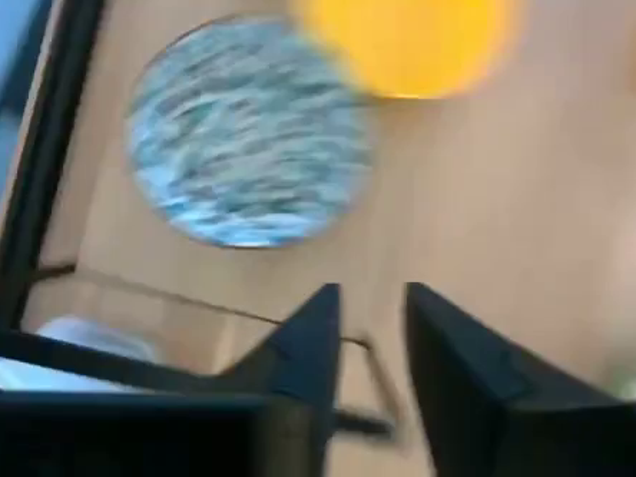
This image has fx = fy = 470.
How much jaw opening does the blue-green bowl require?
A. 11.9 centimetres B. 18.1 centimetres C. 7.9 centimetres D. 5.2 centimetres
A. 11.9 centimetres
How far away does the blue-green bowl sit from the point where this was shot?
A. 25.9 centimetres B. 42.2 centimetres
A. 25.9 centimetres
